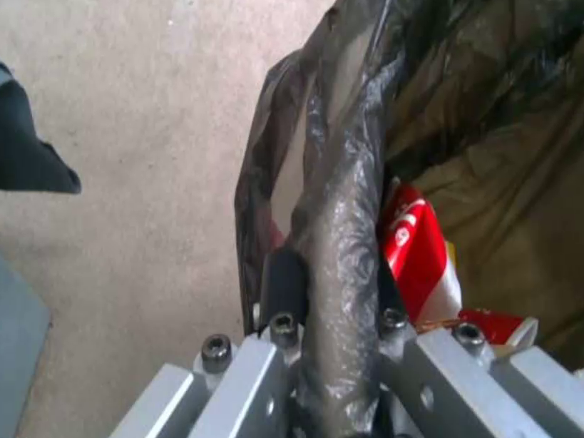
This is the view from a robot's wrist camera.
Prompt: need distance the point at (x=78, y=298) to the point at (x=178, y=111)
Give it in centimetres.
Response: 27.4 centimetres

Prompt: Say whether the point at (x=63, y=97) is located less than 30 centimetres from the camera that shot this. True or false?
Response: false

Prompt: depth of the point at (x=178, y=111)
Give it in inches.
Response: 23.6 inches

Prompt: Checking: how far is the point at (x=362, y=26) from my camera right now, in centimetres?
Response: 15.0 centimetres

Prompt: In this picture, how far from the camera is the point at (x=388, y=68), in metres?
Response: 0.143 metres

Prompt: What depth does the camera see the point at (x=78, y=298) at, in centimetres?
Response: 45.8 centimetres

